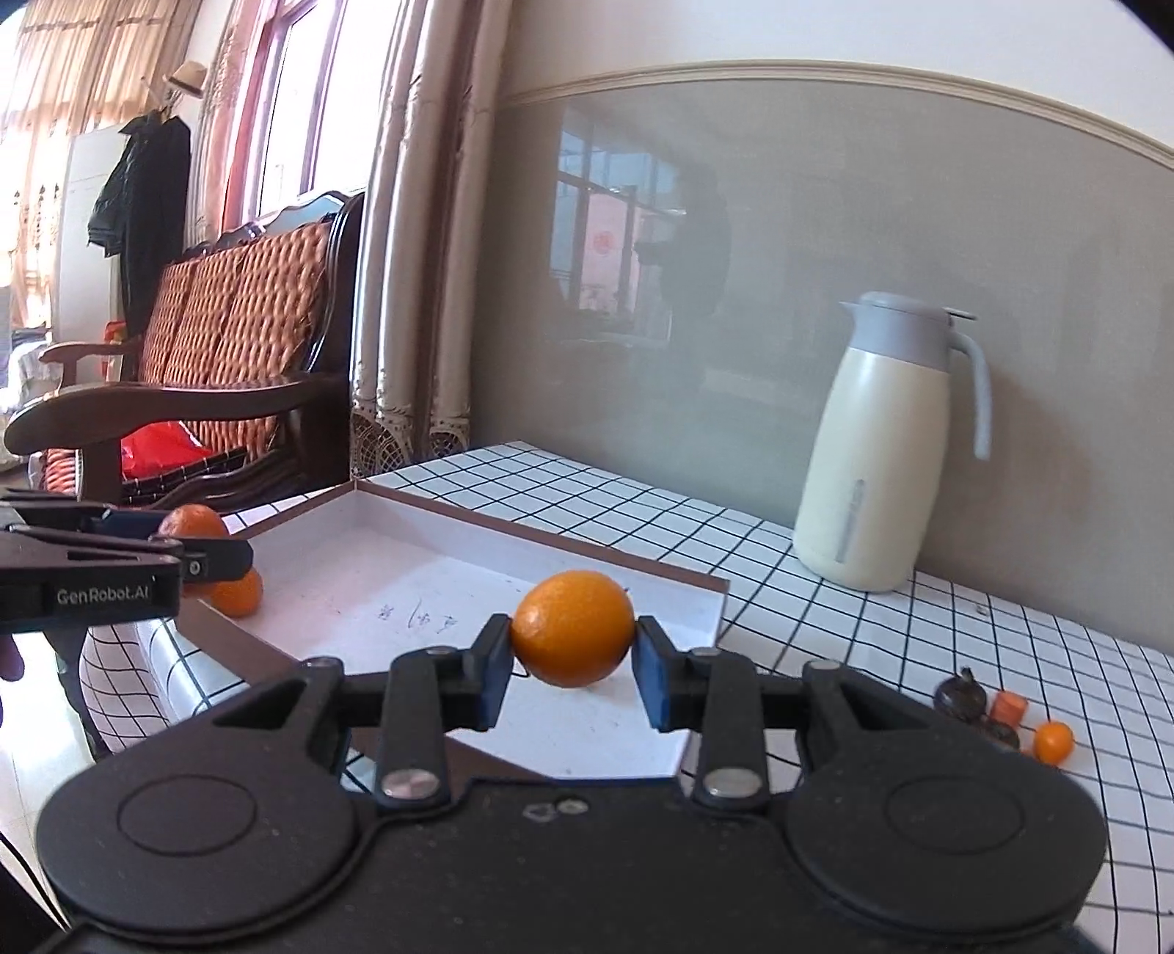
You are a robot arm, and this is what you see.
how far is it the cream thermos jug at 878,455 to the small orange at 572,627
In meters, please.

Approx. 0.412 meters.

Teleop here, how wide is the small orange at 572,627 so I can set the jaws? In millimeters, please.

Approx. 32 millimeters.

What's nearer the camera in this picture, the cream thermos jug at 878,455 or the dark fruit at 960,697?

The dark fruit.

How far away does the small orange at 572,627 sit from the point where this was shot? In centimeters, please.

Approx. 13.0 centimeters.

